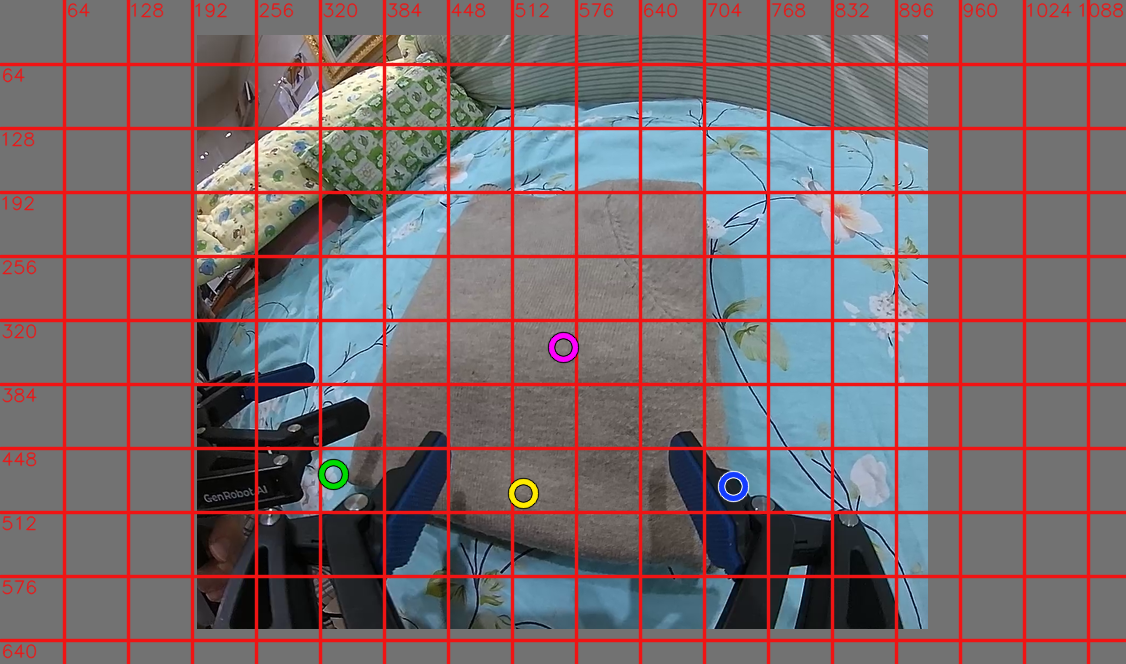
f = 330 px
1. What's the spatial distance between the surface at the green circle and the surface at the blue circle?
271 mm.
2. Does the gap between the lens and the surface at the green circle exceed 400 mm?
No.
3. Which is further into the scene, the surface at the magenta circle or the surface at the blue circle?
The surface at the magenta circle.
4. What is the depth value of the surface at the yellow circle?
138 mm.
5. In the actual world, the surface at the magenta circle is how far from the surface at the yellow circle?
75 mm.
